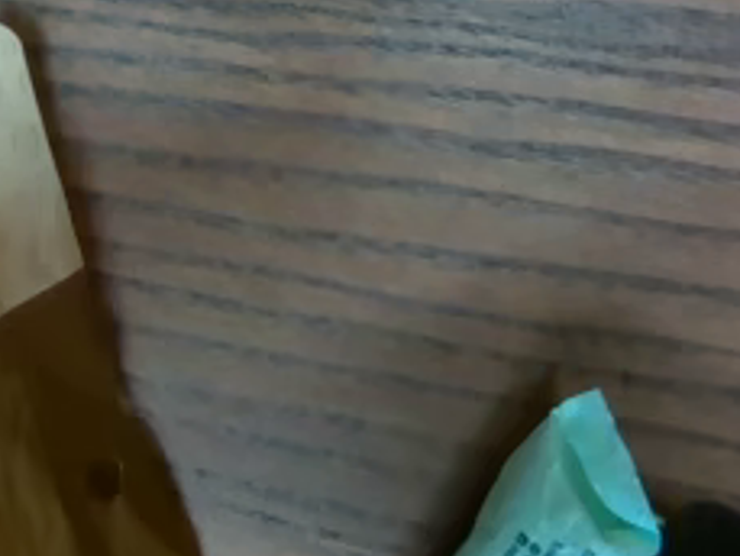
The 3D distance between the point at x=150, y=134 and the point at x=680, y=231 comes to 0.087 metres.
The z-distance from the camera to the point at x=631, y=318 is 0.185 metres.
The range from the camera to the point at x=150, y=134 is 0.171 metres.
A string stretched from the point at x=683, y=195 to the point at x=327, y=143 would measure 0.057 metres.
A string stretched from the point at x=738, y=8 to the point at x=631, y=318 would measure 0.052 metres.
